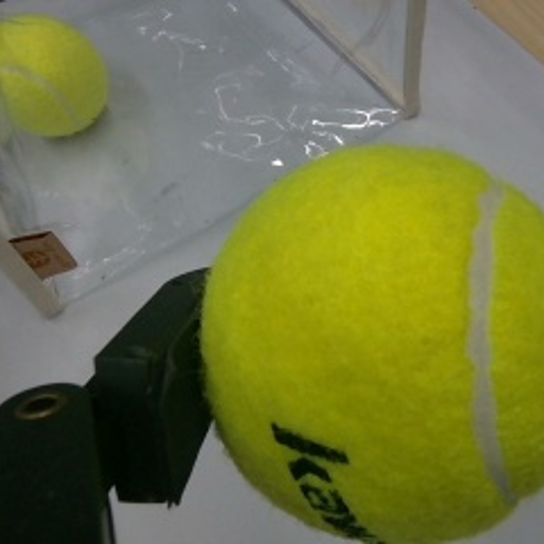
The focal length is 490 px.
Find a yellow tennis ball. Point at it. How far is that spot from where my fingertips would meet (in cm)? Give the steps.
Where the fingertips would meet: at (380, 300), depth ≈ 11.2 cm
Yellow tennis ball: at (46, 60), depth ≈ 26.3 cm
Ahead = object depth − fingertip depth = 26.3 − 11.2 = 15.1 cm
Right of the fingertips ≈ -16.8 cm
Down from the fingertips ≈ -12.0 cm
Distance = √(ahead² + right² + down²) = √(15.1² + (-16.8)² + (-12.0)²) = 25.6 cm
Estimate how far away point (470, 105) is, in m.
0.319
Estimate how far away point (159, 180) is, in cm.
29.7
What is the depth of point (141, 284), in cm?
26.8
